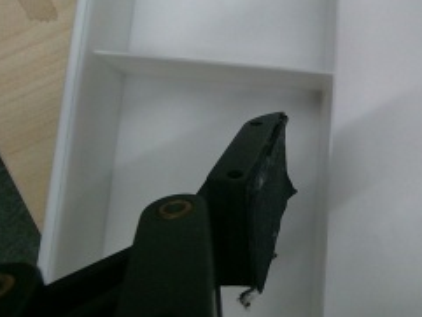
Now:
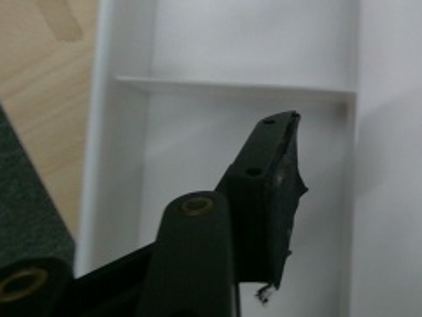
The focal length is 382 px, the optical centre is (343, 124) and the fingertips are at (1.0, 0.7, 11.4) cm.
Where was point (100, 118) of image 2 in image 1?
[76, 91]
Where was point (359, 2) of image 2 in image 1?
out of view
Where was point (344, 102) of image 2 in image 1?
[320, 89]
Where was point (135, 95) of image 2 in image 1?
[112, 74]
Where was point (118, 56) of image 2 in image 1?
[97, 33]
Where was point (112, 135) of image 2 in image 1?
[87, 111]
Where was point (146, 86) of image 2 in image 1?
[123, 65]
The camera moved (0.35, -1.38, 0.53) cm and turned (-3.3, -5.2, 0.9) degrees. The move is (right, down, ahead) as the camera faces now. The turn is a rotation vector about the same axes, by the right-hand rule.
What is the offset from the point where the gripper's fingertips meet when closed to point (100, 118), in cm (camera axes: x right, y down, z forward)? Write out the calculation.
In image 1: (76, 91)
Lens distortion: small
Corrected for the turn = (76, 91) rotated by (3.3, 5.2, -0.9) degrees = (123, 75)
Shift in y = 75 - 118 = -43 px
Pixels from centre = 75 - 124 = -49 px
Depth = (focal length * move down - pixels from centre * move ahead) / shift = (382 * (-1.38) - (-49) * 0.53) / (-43) = (-527.16 - (-25.97)) / (-43) = -501.19 / (-43) = 11.7 cm
Right of the camera = (x - centre x) * depth / focal length = (100 - 343) * 11.7 / 382 = -7.4 cm
Down from the camera = (y - centre y) * depth / focal length = (118 - 124) * 11.7 / 382 = -0.2 cm
From the fingertips = (right, down, depth) - fingertips = (-7.4, -0.2, 11.7) - (1.0, 0.7, 11.4) = (-8.4, -0.9, 0.3) cm
Is that point where the fingertips would close? no
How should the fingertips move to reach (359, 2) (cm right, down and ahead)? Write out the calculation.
In image 1: out of view, so can't triangulate
Depth ~ 14.2 cm
Right of the camera = (x - centre x) * depth / focal length = (359 - 343) * 14.2 / 382 = 0.6 cm
Down from the camera = (y - centre y) * depth / focal length = (2 - 124) * 14.2 / 382 = -4.5 cm
From the fingertips = (right, down, depth) - fingertips = (0.6, -4.5, 14.2) - (1.0, 0.7, 11.4) = (-0.4, -5.2, 2.8) cm
Is that point where the fingertips would close? no
